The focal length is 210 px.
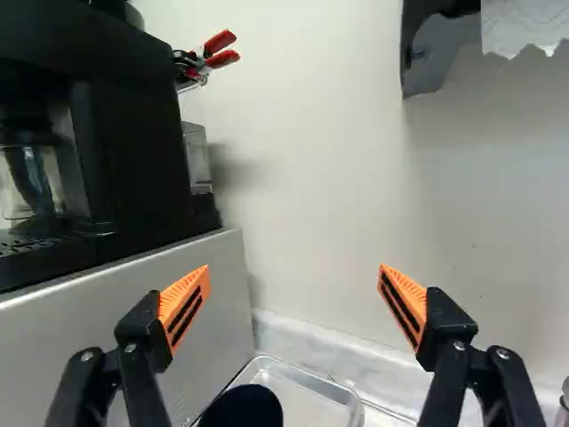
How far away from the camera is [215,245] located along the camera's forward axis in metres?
0.366

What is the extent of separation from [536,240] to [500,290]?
8.3 cm

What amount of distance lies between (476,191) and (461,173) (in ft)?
0.105

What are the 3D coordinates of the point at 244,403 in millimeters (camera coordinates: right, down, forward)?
(-56, 214, 249)

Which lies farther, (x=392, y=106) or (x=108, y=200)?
(x=392, y=106)

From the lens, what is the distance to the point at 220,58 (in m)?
0.315

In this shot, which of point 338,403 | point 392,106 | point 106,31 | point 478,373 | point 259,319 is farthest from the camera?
point 259,319

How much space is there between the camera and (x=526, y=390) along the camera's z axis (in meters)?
0.083

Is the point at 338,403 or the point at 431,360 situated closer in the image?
the point at 431,360

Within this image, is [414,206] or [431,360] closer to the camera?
[431,360]

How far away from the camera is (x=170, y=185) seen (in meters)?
0.324

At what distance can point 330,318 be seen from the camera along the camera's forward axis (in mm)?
446

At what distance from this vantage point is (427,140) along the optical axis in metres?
0.310

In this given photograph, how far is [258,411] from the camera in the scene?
245mm

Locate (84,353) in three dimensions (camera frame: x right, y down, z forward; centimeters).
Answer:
(-10.2, 6.4, 10.1)

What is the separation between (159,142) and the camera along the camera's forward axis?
1.007 ft

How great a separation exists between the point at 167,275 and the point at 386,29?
1.552 feet

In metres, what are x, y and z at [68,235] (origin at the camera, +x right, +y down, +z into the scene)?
(-0.265, 0.015, 0.247)

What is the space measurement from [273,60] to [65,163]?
0.370 meters

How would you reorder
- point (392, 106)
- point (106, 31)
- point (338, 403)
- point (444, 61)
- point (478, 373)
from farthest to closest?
point (338, 403) → point (392, 106) → point (106, 31) → point (444, 61) → point (478, 373)

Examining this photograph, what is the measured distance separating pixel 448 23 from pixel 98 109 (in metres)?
0.357

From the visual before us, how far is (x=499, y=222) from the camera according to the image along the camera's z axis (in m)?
0.288

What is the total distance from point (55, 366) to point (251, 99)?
485mm
